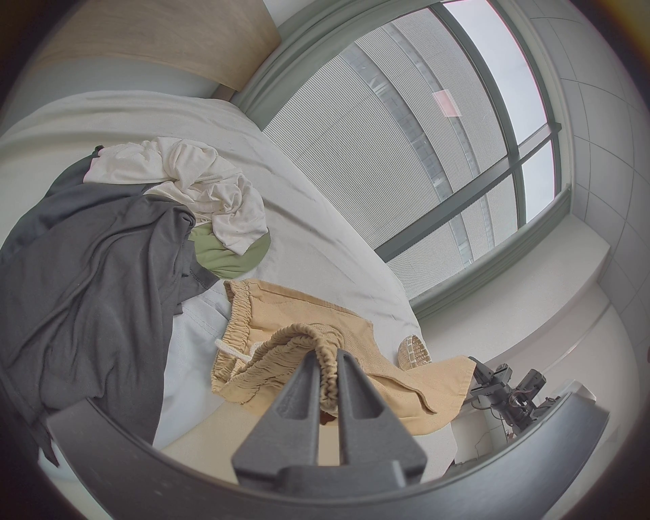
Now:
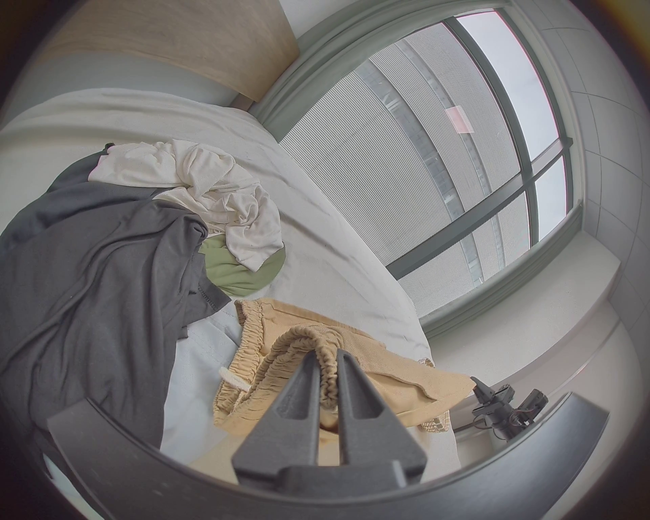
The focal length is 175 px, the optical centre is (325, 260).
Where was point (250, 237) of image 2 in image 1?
[235, 223]
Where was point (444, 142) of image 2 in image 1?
[429, 125]
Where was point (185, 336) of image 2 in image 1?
[180, 312]
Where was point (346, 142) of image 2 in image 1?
[330, 128]
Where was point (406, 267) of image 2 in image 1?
[395, 249]
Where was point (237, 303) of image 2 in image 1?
[225, 283]
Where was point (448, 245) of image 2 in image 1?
[435, 227]
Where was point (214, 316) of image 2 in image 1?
[205, 293]
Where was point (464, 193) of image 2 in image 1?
[453, 175]
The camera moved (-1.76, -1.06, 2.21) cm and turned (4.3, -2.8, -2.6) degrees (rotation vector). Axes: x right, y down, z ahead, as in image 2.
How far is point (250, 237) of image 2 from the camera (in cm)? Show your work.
Same point in image 1: (235, 223)
Lens distortion: too large to triangulate
Depth by eye ≈ 27.3 cm
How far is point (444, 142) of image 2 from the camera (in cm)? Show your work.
Same point in image 1: (429, 125)
Lens distortion: too large to triangulate
Depth by eye ≈ 94.5 cm
